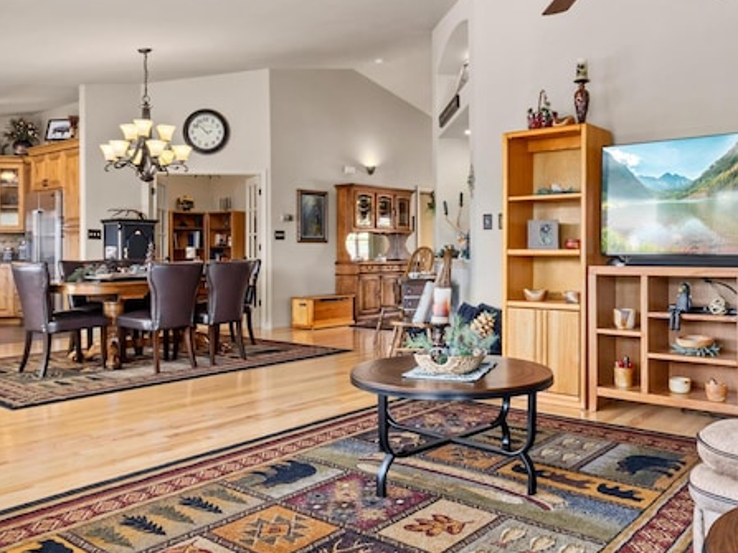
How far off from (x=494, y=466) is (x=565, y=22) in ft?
11.4

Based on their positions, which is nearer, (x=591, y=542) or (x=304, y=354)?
(x=591, y=542)

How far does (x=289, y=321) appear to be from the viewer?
31.1 feet

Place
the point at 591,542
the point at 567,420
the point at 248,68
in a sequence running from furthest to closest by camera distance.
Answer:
the point at 248,68
the point at 567,420
the point at 591,542

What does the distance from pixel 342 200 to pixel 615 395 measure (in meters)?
6.37

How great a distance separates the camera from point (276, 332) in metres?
9.05

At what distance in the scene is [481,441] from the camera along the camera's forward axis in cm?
360

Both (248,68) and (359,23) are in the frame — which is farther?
(248,68)

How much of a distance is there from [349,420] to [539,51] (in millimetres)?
3149

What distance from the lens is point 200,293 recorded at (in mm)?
6920

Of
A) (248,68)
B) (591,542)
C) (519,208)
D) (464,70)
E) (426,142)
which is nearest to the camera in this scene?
(591,542)

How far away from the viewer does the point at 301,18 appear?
6.84 m

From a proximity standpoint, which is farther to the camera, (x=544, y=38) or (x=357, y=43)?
(x=357, y=43)

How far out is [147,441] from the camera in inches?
148

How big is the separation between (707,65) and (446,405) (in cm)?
277

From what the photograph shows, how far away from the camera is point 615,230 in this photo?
4559mm

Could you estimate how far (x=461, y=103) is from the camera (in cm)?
675

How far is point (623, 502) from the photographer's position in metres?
2.70

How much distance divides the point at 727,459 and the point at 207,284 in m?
5.33

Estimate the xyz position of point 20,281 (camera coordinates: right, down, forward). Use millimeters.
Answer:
(-2813, 51, 5818)

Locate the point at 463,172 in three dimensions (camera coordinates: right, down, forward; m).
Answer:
(1.12, -1.22, 8.28)

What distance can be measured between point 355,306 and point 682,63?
6539mm

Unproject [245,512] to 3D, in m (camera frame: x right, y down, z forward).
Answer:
(-0.48, 0.92, 2.68)
